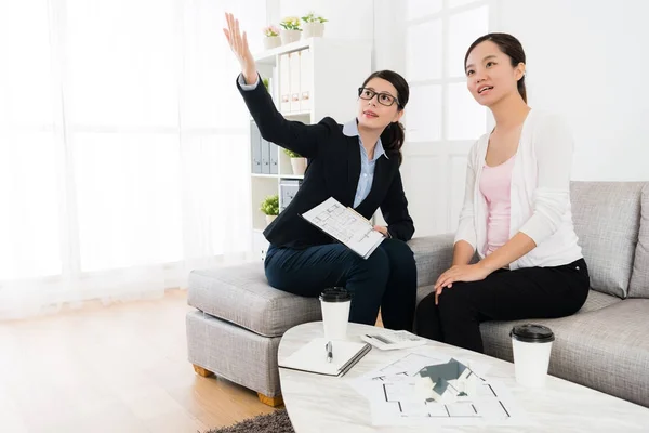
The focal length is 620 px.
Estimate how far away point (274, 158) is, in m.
3.725
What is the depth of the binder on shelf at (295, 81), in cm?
344.9
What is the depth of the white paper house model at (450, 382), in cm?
114.0
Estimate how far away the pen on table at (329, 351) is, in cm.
135.4
